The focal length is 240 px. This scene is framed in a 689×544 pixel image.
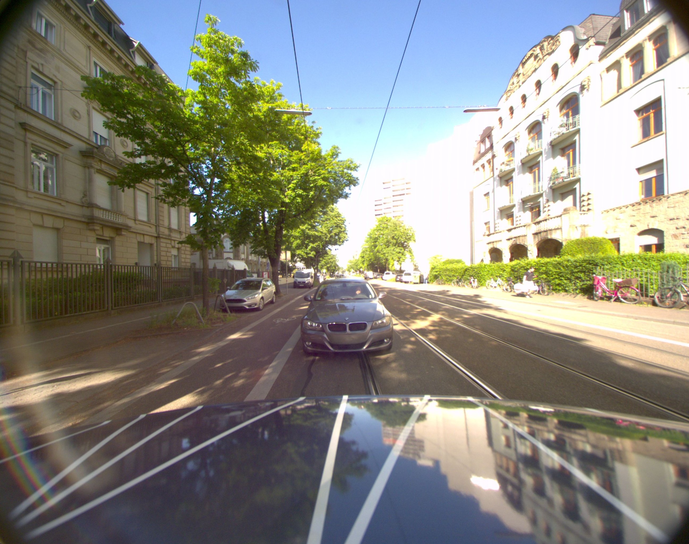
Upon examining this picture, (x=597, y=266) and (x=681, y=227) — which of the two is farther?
(x=681, y=227)

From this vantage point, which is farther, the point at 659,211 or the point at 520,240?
the point at 520,240

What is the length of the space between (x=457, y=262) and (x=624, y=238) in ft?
44.5

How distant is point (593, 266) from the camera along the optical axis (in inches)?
430

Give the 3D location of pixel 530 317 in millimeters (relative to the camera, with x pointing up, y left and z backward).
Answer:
(-1486, -6406, -8372)

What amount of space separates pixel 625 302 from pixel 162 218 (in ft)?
93.6

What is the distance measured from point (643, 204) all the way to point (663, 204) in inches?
35.3

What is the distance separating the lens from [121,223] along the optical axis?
15813 millimetres

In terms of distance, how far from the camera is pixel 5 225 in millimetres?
10375

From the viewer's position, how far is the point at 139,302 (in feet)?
35.4

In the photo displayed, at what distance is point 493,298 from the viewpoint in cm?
1417

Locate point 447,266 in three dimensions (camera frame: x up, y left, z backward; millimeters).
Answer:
(933, -11079, -26431)

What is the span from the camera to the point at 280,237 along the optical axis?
53.5ft

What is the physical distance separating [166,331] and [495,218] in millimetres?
30671

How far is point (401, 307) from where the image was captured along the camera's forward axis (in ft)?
37.0

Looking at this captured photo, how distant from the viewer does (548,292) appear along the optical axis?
522 inches

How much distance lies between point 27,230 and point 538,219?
33.1 meters

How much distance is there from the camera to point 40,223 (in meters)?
11.7

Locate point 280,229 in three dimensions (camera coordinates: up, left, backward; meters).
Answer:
(3.02, 4.38, -16.13)

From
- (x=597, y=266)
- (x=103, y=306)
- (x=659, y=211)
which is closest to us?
(x=103, y=306)

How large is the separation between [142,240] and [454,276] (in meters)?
26.8

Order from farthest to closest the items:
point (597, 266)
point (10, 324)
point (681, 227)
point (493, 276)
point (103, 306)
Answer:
point (493, 276) → point (681, 227) → point (597, 266) → point (103, 306) → point (10, 324)

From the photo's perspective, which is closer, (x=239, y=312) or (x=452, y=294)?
(x=239, y=312)
